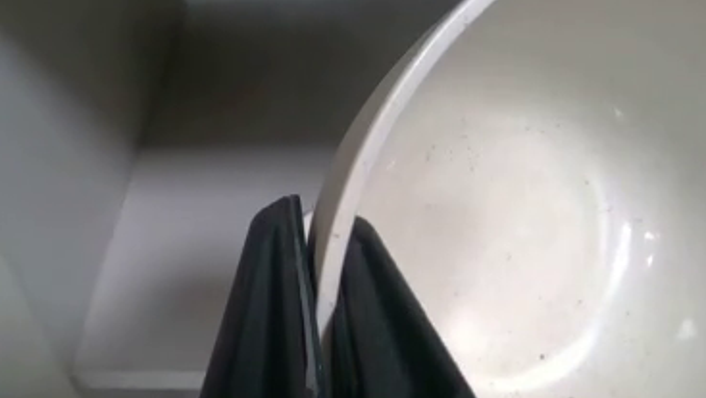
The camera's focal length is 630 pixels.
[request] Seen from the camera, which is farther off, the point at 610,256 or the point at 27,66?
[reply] point at 27,66
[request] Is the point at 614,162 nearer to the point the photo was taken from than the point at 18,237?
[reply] yes
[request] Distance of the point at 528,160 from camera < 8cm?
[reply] no
